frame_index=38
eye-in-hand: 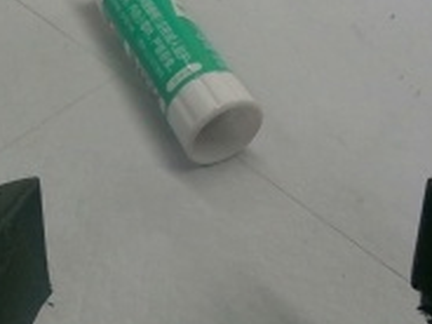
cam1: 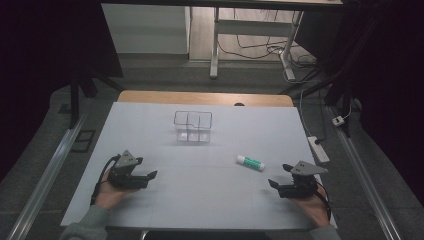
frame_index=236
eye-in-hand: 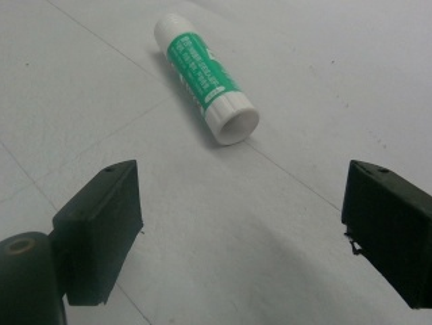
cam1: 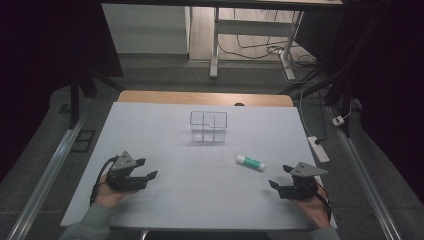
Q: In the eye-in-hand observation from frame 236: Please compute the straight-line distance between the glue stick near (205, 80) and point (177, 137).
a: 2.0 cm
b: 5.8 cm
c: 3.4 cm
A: c
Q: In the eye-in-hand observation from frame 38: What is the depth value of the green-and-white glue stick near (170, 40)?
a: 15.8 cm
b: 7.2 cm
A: a
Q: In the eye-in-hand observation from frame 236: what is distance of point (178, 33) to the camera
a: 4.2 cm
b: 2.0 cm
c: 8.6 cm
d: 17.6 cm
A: d
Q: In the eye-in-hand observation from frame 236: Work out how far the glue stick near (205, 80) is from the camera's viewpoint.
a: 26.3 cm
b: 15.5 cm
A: b
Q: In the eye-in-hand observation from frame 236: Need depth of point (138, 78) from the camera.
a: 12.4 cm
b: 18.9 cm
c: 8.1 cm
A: b
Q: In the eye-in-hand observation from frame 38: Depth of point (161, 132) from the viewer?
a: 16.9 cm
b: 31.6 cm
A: a
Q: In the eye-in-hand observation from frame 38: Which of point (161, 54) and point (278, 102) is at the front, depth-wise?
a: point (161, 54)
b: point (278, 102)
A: a
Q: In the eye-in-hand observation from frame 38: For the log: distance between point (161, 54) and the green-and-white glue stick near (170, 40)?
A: 0.5 cm
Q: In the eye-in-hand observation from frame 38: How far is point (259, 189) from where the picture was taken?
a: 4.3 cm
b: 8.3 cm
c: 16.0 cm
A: c
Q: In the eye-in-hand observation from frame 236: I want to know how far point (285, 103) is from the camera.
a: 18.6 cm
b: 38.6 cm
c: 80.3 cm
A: a
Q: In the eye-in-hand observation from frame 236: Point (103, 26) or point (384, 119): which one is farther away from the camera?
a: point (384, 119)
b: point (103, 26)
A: b
